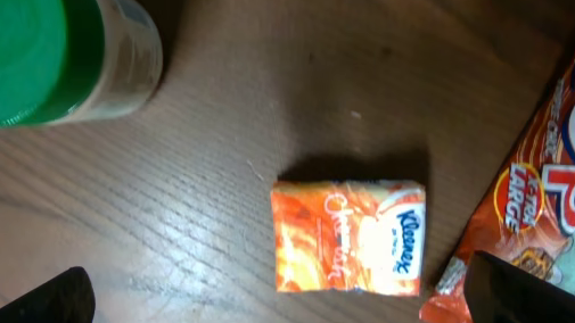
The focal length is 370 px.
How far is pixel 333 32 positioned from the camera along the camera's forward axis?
187mm

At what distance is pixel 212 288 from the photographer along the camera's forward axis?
214 mm

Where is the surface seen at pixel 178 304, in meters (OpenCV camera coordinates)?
(-0.065, 0.085, 0.217)

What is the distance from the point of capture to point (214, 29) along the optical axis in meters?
0.190

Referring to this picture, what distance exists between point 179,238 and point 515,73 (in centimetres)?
19.6

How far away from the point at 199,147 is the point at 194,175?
1.6 cm

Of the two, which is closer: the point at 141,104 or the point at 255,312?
the point at 141,104

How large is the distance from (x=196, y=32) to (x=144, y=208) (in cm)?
10.3

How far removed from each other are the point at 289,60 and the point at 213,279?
0.427 feet

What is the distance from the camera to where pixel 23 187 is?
211mm

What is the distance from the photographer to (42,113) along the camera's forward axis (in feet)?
0.405

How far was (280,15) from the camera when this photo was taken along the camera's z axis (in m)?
0.187

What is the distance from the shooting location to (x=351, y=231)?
0.568ft

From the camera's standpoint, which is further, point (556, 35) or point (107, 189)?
point (107, 189)

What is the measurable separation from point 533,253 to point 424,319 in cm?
6.1

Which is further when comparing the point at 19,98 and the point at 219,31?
the point at 219,31

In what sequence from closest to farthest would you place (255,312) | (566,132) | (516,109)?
1. (566,132)
2. (516,109)
3. (255,312)

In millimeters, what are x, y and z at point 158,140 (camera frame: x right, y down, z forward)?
(-71, -12, 201)

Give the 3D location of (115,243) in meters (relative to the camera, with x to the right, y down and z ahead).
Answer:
(-0.102, 0.049, 0.213)

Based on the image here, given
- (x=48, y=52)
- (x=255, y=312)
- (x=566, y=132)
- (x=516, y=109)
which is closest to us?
(x=48, y=52)

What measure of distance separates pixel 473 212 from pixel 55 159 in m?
0.234

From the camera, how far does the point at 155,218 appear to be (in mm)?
209

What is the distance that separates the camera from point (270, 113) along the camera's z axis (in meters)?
0.195
